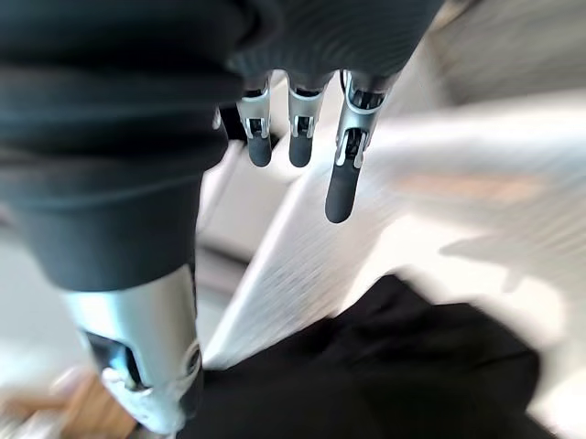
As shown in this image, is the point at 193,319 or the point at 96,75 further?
the point at 193,319

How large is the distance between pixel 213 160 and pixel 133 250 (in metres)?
0.028

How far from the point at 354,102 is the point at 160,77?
0.092 metres

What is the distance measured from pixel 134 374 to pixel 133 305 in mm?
25

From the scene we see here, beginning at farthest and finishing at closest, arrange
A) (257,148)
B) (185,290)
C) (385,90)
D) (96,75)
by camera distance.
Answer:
1. (257,148)
2. (385,90)
3. (185,290)
4. (96,75)

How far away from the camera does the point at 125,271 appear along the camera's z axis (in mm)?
65

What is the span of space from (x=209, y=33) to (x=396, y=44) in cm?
5.0

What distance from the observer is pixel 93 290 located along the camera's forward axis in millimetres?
65

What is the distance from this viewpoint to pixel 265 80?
0.138 metres

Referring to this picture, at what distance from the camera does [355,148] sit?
138 mm

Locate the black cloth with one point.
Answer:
(385, 365)

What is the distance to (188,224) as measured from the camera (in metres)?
0.071

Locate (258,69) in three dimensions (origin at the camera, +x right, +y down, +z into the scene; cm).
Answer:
(-0.7, -4.2, 7.1)

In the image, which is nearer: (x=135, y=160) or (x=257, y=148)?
(x=135, y=160)

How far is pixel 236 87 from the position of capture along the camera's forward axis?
0.060 m

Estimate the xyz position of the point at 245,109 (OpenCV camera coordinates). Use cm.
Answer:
(-2.4, -7.3, 16.7)

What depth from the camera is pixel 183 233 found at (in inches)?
2.78

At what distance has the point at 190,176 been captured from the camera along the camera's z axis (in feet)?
0.208
